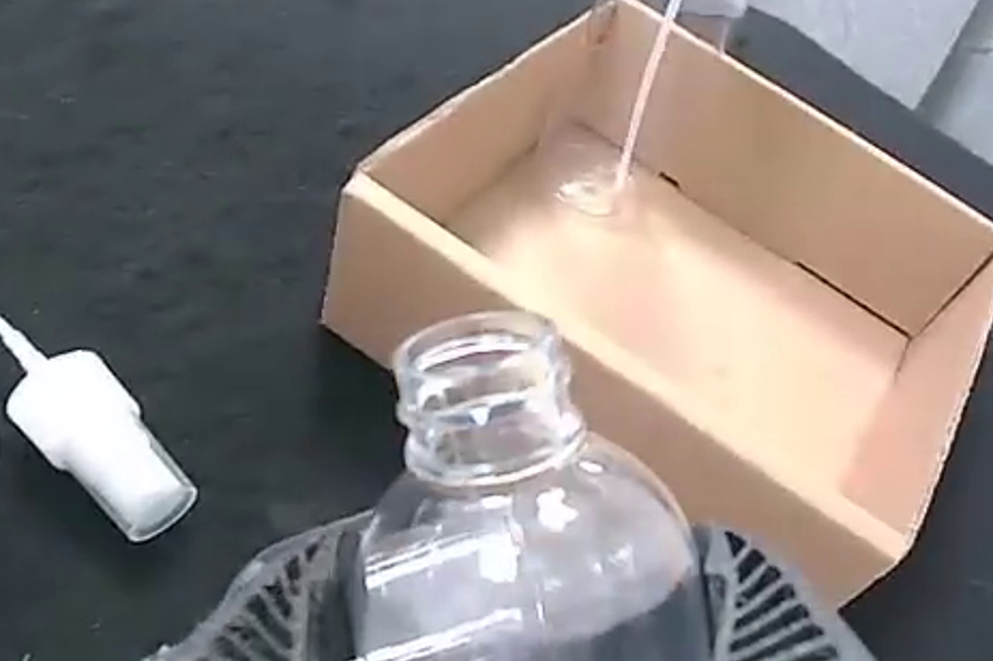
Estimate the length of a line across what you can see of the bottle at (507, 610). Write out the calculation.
Real span ≈ 4.1 cm
Edge pixels: (357, 610), (706, 610)
Span in the image = 706 - 357 = 349 px
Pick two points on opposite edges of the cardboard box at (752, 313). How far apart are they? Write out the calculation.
Real span ≈ 15.1 cm
Edge pixels: (407, 131), (957, 421)
Span in the image = sqrt((957 - 407)^2 + (421 - 131)^2) = 622 px
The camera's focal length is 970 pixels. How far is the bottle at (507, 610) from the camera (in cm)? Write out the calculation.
Distance from the camera = focal length * real span / span in the image = 970 * 4.1 / 349 = 11.4 cm
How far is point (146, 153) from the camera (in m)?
0.29
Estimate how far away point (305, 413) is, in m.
0.25
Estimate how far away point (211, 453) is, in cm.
23.5
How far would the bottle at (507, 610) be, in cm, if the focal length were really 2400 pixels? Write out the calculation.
Distance from the camera = focal length * real span / span in the image = 2400 * 4.1 / 349 = 28.2 cm
